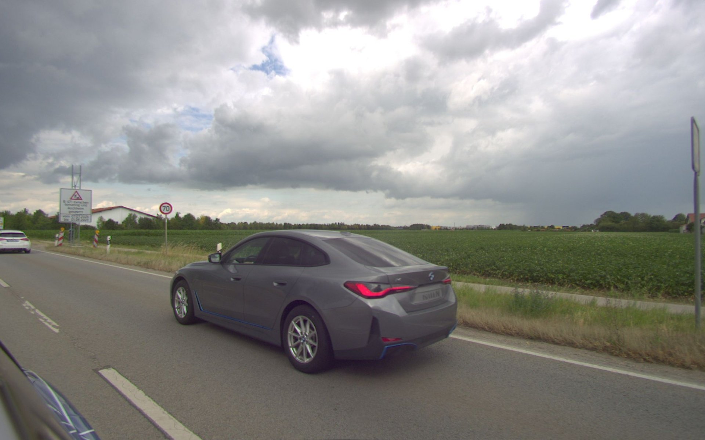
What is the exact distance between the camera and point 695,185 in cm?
502

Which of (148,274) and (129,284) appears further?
(148,274)

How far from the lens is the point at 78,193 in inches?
1101

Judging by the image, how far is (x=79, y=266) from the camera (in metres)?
15.8

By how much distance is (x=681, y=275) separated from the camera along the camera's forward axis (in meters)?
9.98

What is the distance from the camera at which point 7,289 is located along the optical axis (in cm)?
909

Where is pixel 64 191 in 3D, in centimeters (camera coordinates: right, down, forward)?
(-2112, -195, 2738)

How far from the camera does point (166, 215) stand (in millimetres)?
17922

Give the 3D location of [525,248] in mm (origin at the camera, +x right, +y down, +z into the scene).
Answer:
(11186, 1833, 22961)

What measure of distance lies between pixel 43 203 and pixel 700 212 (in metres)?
34.8

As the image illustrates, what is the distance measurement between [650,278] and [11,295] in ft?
52.9

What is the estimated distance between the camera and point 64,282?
10.4m

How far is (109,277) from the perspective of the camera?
11.6 m

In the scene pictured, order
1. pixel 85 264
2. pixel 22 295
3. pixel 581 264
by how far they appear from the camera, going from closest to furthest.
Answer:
pixel 22 295, pixel 581 264, pixel 85 264

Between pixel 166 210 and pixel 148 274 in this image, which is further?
pixel 166 210

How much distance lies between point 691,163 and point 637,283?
23.2 ft

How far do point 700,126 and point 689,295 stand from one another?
23.6 ft

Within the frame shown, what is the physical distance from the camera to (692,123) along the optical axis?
4.73 metres

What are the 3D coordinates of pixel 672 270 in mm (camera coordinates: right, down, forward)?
(9242, 1431, 10417)

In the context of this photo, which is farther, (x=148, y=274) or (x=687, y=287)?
(x=148, y=274)

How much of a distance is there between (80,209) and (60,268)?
54.5ft

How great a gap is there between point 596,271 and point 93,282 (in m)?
15.1

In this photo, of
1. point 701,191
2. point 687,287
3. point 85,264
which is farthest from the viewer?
point 85,264
